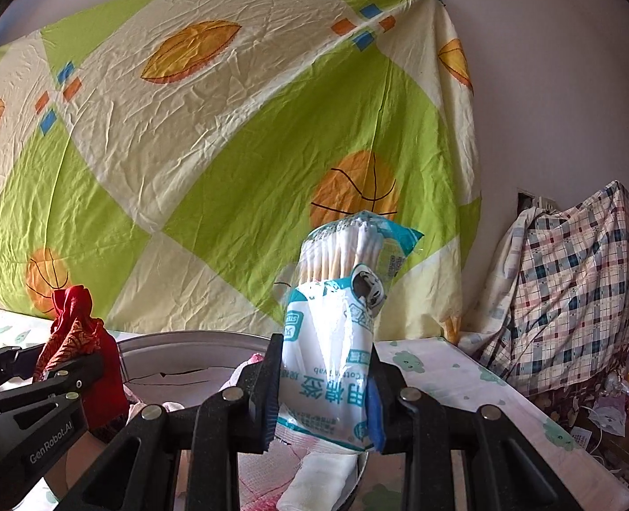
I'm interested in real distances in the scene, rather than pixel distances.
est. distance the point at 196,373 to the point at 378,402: 28.7 centimeters.
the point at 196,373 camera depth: 28.8 centimeters.
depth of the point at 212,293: 40.0 centimeters.
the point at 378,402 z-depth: 7.4 centimeters.
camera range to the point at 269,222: 39.5 centimeters.
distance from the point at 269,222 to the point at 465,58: 49.9 centimeters.
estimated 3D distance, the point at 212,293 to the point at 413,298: 32.3 centimeters.
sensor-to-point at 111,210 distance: 32.3 centimeters.
